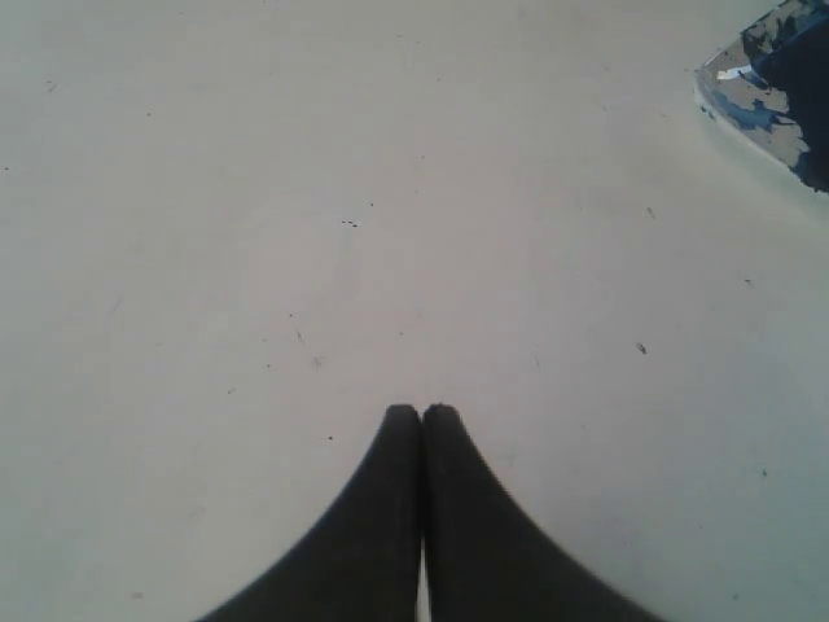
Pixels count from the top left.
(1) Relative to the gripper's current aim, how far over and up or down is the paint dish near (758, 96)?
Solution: 171 mm right, then 46 mm up
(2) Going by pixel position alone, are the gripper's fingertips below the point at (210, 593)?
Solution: no
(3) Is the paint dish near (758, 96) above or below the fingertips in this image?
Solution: above
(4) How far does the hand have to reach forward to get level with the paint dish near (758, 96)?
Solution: about 232 mm
